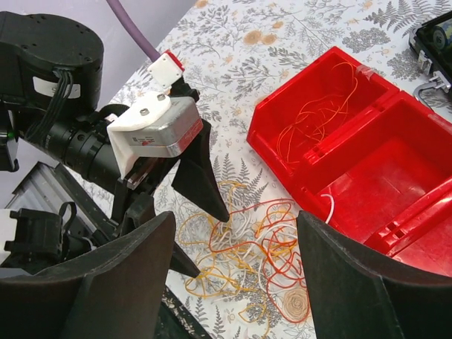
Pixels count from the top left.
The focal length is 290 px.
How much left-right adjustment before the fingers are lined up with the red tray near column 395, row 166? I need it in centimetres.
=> 21 centimetres right
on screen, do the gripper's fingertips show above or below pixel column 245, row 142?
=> below
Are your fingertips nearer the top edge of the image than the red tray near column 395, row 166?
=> no
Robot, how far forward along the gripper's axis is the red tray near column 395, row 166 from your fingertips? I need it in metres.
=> 0.18 metres
